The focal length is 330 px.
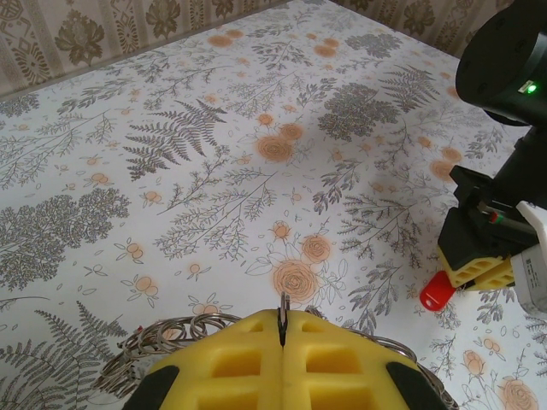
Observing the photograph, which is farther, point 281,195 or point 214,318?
point 281,195

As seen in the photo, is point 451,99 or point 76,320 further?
point 451,99

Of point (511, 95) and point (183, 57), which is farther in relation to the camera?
point (183, 57)

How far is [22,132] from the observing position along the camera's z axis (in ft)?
1.19

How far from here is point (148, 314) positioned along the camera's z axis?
261 mm

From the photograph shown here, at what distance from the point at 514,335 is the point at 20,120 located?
0.55 meters

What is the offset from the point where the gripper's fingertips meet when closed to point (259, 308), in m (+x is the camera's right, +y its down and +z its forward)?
(-0.016, 0.052, 0.183)

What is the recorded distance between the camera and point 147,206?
0.33 metres

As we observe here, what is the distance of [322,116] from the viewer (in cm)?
46.0

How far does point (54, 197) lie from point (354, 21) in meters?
0.64

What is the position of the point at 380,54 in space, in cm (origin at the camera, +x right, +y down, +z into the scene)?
(19.1, -27.8, 60.7)

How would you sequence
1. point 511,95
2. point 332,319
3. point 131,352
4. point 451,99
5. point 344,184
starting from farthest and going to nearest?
point 451,99, point 344,184, point 332,319, point 131,352, point 511,95

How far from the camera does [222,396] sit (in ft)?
0.20

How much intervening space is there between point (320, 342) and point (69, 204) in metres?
0.32

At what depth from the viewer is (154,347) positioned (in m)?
0.24

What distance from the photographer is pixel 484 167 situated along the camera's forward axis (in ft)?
1.45

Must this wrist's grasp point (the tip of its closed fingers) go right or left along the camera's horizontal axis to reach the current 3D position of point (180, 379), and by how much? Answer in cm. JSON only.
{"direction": "left", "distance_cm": 1.9}

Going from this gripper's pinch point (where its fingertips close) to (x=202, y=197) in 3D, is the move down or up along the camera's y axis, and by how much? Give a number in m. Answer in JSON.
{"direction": "up", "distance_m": 0.042}

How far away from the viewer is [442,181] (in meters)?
0.41

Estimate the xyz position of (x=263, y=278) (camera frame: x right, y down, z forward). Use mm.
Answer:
(-11, 65, 295)

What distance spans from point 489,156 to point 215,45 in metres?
0.45

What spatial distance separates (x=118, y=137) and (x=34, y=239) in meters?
0.14

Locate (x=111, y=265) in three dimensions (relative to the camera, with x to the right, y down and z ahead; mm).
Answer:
(-140, 51, 282)

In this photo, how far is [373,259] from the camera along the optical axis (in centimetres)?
32.5

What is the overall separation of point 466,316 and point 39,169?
43.6cm

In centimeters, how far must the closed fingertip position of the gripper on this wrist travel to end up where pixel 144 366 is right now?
18.9

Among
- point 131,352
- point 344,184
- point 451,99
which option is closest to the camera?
point 131,352
